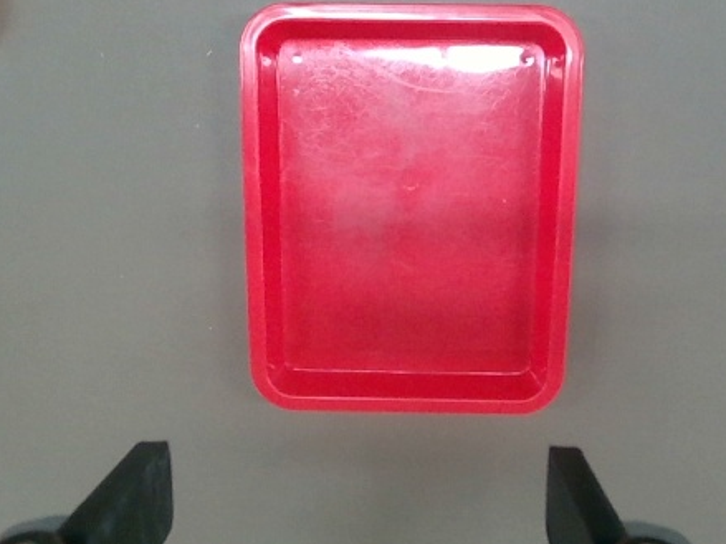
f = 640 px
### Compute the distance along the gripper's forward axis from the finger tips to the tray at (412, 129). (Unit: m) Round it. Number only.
0.38

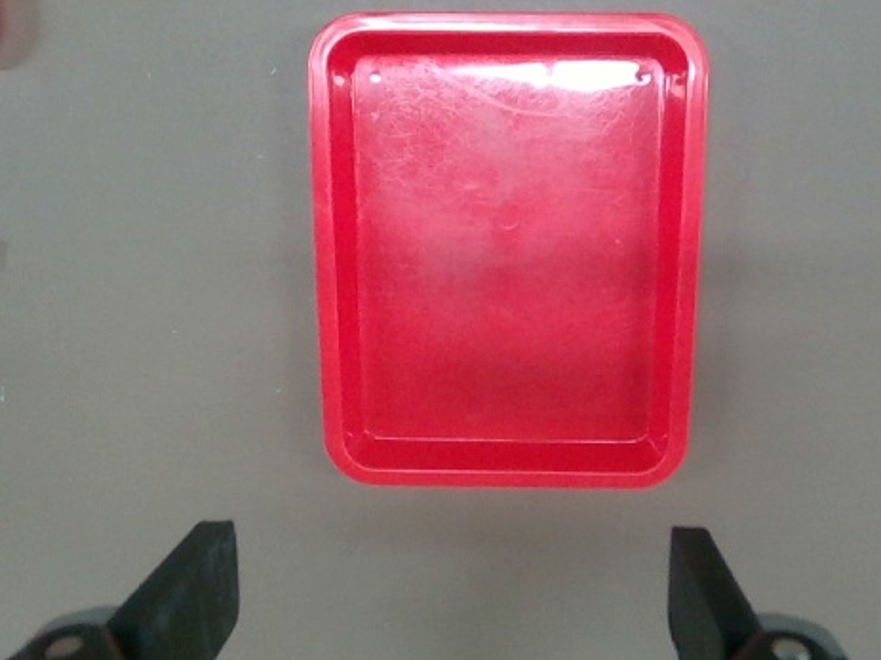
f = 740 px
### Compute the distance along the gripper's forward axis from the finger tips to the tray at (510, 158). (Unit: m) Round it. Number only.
0.37

